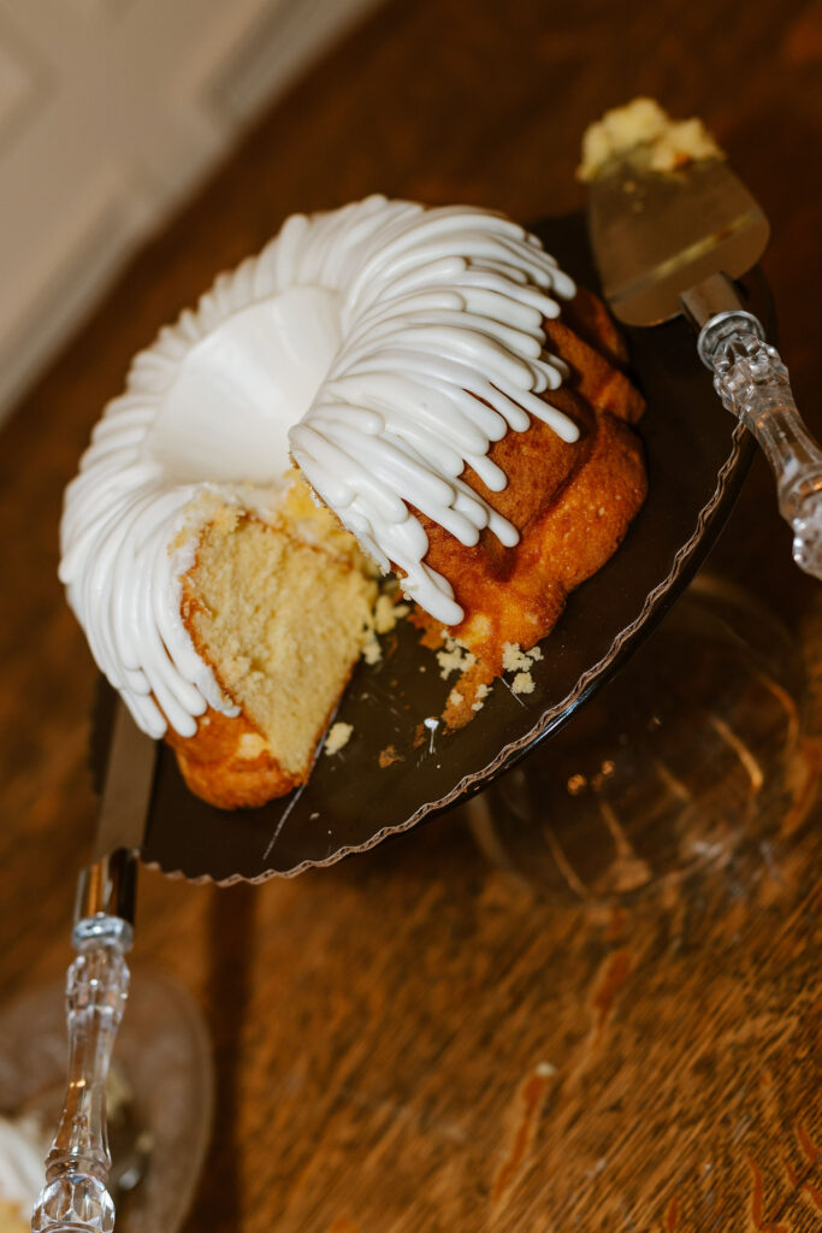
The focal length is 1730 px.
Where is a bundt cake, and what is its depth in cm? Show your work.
Pixel: (347, 477)
Endpoints: (114, 684), (568, 279)
Size in the image = √((568 − 114)² + (684 − 279)²) = 608 px
Physical size ≈ 23.4 cm
Depth = focal length × physical size ÷ size in the image = 1730 × 23.4 ÷ 608 = 66.6 cm
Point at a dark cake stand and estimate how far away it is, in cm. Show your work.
Pixel: (504, 719)
Endpoints: (218, 882), (770, 335)
Size in the image = √((770 − 218)² + (882 − 335)²) = 777 px
Physical size ≈ 29.1 cm
Depth = focal length × physical size ÷ size in the image = 1730 × 29.1 ÷ 777 = 64.8 cm
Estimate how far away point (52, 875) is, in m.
0.88
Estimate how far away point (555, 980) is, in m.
0.71
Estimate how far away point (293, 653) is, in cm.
69.3
